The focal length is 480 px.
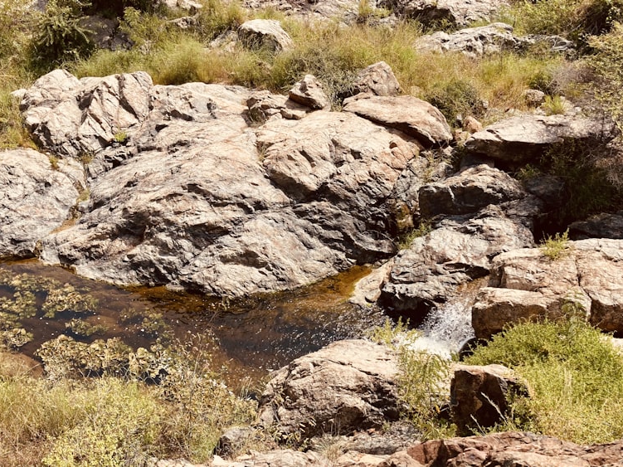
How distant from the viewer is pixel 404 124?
9.17 metres

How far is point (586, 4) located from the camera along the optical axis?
12.1 metres

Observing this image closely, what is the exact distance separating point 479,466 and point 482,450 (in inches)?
4.5

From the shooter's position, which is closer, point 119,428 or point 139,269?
point 119,428

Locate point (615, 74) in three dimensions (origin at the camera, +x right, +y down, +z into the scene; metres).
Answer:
(4.83, -2.53, 7.78)

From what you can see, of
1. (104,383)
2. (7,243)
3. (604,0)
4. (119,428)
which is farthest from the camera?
(604,0)

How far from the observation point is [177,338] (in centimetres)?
637

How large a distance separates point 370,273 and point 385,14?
32.1ft

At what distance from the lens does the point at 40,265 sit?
784 cm

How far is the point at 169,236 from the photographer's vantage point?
7710mm

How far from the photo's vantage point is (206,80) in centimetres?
1162

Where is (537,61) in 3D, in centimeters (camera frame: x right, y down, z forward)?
(520, -394, 1121)

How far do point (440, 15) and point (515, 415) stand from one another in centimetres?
1309

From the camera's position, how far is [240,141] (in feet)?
30.0

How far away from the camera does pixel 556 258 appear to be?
19.7 ft

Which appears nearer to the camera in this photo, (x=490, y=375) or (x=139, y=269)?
(x=490, y=375)

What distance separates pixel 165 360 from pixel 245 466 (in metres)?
2.65

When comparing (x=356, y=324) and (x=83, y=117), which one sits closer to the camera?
(x=356, y=324)

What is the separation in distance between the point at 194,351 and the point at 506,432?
13.8 ft

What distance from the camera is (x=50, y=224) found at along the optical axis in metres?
8.54

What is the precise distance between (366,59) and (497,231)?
5.64 metres

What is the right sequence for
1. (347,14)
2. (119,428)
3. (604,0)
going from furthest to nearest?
(347,14) > (604,0) > (119,428)

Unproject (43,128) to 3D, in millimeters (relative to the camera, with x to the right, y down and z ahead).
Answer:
(-5505, -2164, 9881)
